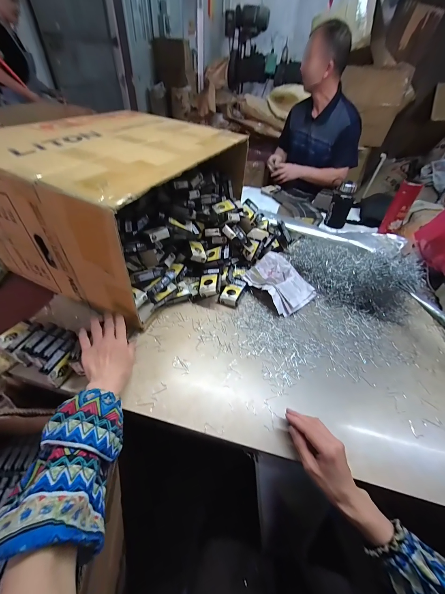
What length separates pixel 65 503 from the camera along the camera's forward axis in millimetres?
262

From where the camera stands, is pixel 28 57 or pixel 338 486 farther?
pixel 28 57

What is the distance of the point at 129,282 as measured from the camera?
1.501 ft

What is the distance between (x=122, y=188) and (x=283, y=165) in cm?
108.0

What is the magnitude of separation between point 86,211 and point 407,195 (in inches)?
37.74

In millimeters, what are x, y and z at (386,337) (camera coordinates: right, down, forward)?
(409, 101, 601)

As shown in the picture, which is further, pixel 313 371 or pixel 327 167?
pixel 327 167

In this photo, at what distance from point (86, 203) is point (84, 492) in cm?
38.8

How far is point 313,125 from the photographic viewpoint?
121.4 cm

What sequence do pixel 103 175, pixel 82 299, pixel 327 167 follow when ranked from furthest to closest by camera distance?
pixel 327 167, pixel 82 299, pixel 103 175

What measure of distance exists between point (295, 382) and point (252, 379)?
0.089 m

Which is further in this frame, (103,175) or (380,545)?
(103,175)

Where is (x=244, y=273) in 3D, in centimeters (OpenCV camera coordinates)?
(6.6, -7.0, 70.6)

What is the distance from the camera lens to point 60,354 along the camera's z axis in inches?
18.25

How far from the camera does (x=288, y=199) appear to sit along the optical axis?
107.8 centimetres

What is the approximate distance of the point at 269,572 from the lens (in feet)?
1.506

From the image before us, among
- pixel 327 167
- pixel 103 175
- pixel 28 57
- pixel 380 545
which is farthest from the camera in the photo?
pixel 28 57

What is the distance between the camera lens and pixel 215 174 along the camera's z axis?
776mm

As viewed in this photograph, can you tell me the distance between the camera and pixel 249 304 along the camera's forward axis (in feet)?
2.169

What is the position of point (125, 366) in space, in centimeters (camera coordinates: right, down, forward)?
(-18.1, 12.9, 44.9)

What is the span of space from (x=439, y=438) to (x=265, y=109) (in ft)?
7.584

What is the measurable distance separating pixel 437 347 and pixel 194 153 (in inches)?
29.74

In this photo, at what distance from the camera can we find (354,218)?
1.045 meters
